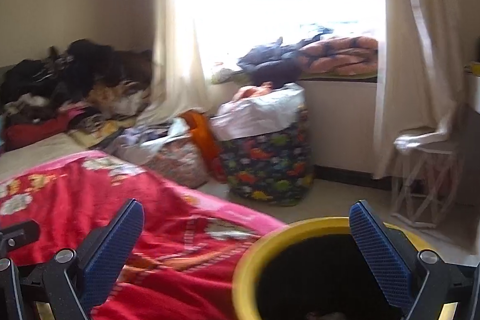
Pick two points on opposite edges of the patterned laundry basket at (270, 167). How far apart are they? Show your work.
Physical size ≈ 51.9 cm
Opposite edges: (229, 185), (310, 149)
Size in the image = √((310 - 229)² + (185 - 149)²) = 89 px
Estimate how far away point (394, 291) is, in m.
0.07
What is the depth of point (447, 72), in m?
0.86
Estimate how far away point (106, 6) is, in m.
2.24
